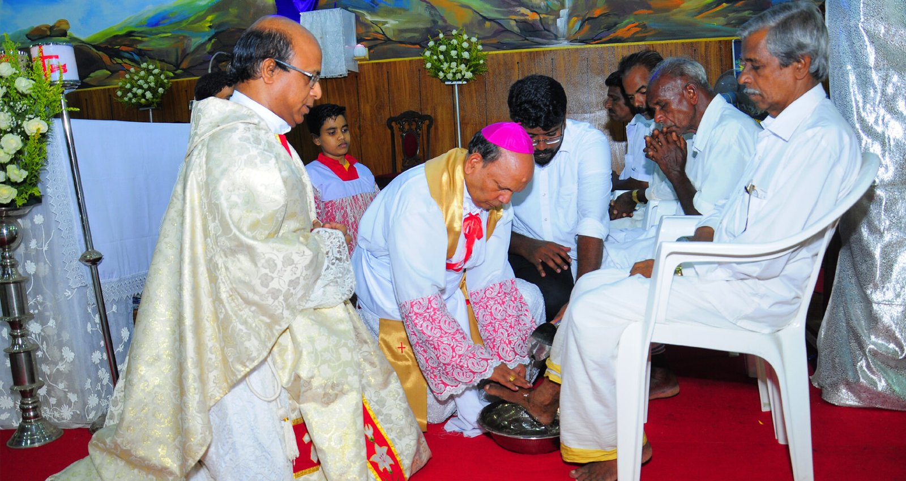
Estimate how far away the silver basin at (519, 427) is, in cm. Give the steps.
Opposite edges: (479, 414), (559, 446)
Real size ≈ 35.5 cm
Size in pixels = sqrt((559 - 479)^2 + (446 - 414)^2) = 86 px
Focal length ≈ 680 px
Distance = focal length * real size / size in pixels = 680 * 35.5 / 86 = 280.7 cm
